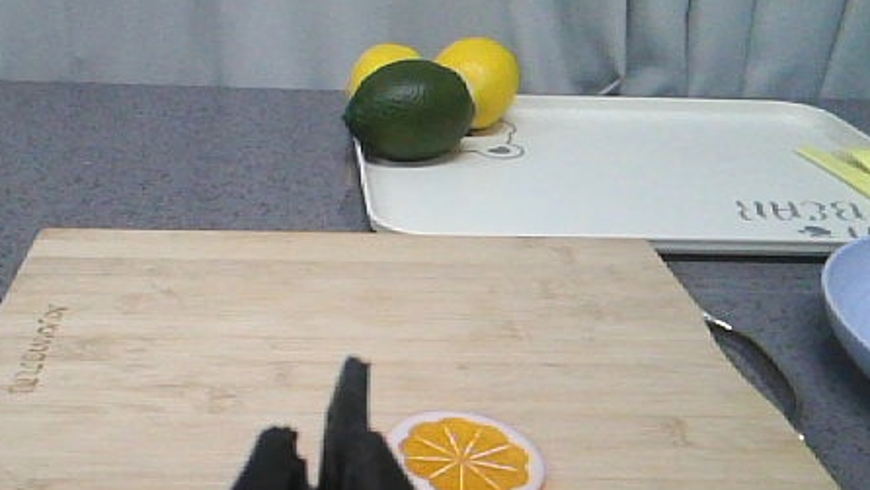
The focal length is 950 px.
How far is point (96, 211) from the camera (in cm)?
57.7
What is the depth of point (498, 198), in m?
0.614
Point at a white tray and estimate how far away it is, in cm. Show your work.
Pixel: (691, 176)
Endpoints: (359, 169), (835, 178)
Size in pixels = √((835 - 359)² + (178 - 169)²) = 476 px
True size ≈ 32.4 cm
Depth = focal length · true size / size in pixels = 950 · 32.4 / 476 = 64.7 cm
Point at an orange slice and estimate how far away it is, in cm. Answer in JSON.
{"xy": [471, 465], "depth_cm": 34.3}
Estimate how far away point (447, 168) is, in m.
0.656
